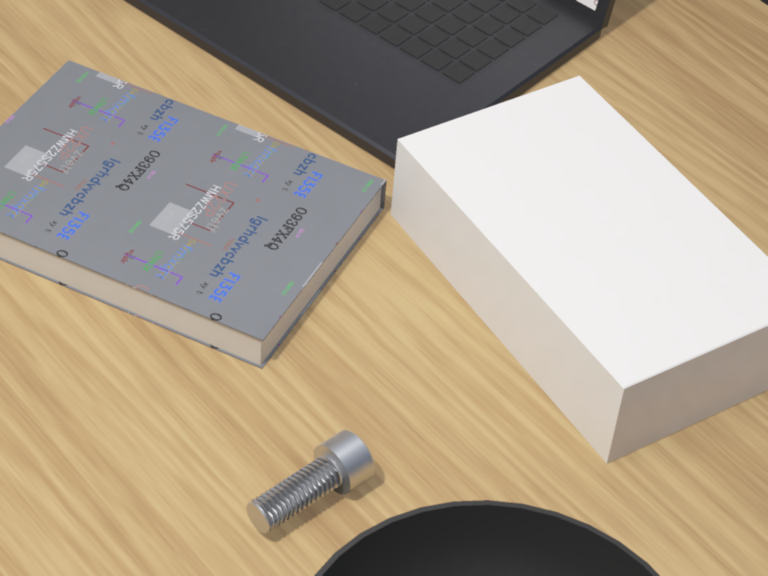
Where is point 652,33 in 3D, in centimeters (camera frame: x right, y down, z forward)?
(19.4, -18.4, 136.1)

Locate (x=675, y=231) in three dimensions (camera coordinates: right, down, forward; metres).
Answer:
(0.173, -0.033, 1.115)

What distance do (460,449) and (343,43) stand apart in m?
0.362

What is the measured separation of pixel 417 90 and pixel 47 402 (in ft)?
1.168

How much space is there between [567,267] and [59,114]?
0.355 metres

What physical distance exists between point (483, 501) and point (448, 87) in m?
0.422

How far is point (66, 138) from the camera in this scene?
119.9 centimetres

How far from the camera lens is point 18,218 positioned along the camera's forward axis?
3.751 feet

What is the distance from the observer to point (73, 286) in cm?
113.8

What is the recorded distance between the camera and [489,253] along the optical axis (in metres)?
1.105

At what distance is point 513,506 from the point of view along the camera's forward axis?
3.070 ft

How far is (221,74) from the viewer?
1.294 meters

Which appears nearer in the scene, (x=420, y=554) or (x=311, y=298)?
(x=420, y=554)

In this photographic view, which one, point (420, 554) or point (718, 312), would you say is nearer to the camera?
point (420, 554)

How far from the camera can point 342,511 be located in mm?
1032

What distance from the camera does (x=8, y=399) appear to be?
3.520 feet

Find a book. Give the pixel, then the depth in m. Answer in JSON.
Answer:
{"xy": [175, 211], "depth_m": 1.157}

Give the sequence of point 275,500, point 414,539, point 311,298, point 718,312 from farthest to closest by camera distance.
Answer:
1. point 311,298
2. point 718,312
3. point 275,500
4. point 414,539
